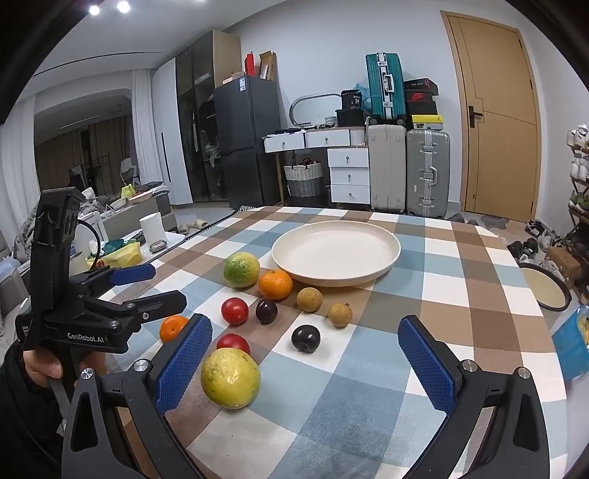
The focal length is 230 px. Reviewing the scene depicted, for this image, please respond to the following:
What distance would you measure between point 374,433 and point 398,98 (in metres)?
2.018

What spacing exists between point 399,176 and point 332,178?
56.5cm

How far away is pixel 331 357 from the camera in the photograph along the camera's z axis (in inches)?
7.64

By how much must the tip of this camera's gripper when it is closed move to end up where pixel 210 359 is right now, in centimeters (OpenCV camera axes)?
(-7.5, 4.5, 2.3)

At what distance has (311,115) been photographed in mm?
2043

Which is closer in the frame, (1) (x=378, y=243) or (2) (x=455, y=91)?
(1) (x=378, y=243)

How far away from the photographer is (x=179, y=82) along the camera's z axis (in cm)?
200.7

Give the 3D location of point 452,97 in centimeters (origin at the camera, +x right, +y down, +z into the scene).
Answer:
(138.3, -147.2, 137.9)

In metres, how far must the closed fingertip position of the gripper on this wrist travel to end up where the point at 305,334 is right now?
0.078

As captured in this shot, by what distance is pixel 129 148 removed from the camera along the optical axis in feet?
8.652

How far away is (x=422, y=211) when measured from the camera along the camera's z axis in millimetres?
1569

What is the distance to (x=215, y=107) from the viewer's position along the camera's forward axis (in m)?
1.889

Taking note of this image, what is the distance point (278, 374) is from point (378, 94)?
2001 mm

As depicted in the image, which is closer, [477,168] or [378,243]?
[378,243]

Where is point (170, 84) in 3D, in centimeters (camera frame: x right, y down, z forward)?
(-187.1, -236.6, 203.6)

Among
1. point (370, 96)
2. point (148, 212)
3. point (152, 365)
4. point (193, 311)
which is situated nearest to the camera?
point (152, 365)

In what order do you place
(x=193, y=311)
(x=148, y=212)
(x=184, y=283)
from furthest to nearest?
1. (x=148, y=212)
2. (x=184, y=283)
3. (x=193, y=311)

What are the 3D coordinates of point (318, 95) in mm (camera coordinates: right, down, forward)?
(136, -1632, 1899)

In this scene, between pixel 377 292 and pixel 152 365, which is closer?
pixel 152 365

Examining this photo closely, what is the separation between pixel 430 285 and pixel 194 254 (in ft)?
1.397

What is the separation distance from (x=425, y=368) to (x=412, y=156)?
1.714 metres

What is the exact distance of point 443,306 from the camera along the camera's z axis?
0.228 metres

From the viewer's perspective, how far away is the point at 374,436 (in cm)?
11.9

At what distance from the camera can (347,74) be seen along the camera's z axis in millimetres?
1682

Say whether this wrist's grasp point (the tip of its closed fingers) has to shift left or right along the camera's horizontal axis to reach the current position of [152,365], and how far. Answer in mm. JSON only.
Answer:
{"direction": "left", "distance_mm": 58}

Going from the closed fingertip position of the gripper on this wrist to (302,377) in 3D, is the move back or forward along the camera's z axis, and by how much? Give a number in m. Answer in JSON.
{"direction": "forward", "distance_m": 0.047}

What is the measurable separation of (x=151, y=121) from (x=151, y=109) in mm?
213
